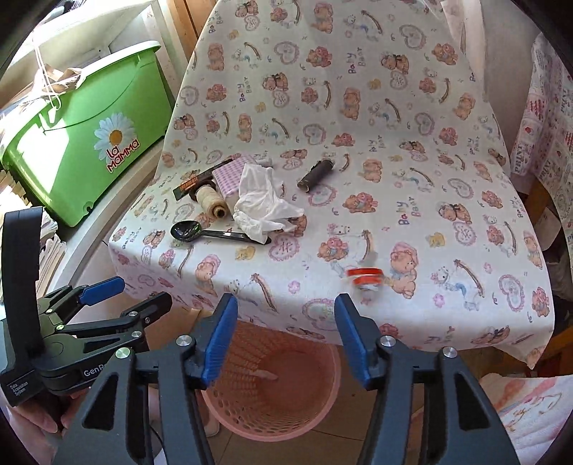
What would the coordinates of the twine spool be in the camera's reference frame (x right, y forward, z up), in m?
=> (-0.079, 0.216, 0.043)
